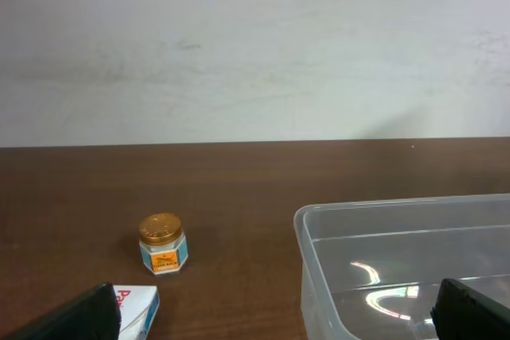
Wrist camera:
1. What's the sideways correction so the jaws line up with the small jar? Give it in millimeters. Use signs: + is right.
-109
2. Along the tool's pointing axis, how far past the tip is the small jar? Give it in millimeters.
178
